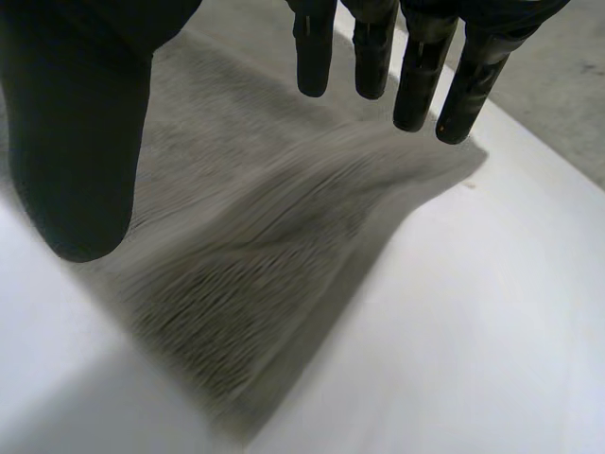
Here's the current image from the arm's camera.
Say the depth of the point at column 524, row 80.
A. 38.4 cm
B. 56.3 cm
B

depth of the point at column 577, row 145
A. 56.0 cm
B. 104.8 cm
A

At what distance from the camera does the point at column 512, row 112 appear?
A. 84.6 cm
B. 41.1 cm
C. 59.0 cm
C

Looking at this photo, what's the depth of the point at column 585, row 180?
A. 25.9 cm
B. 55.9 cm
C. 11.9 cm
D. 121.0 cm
B

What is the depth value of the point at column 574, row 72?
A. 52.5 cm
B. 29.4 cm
A

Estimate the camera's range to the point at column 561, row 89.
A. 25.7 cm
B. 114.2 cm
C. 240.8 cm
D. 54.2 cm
D

